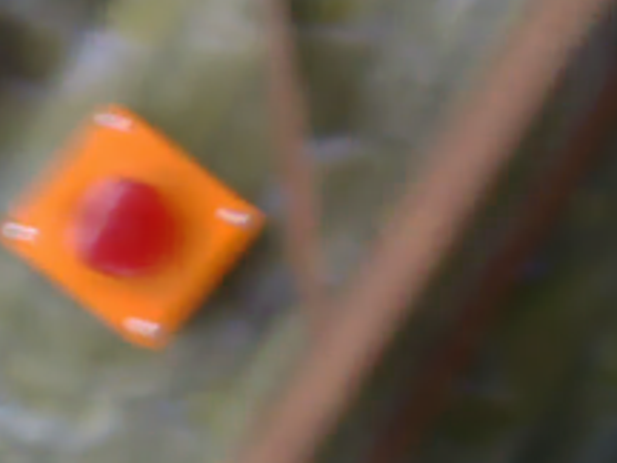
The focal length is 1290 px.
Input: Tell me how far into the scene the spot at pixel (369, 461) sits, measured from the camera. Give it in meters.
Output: 0.562 m
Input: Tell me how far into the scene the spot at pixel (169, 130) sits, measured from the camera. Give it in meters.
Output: 0.562 m
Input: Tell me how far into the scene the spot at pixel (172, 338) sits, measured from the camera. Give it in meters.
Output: 0.561 m
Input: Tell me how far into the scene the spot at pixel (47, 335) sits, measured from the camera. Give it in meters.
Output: 0.562 m
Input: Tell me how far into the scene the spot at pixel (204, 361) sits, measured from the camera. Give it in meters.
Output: 0.562 m
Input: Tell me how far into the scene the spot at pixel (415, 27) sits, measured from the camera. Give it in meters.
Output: 0.562 m
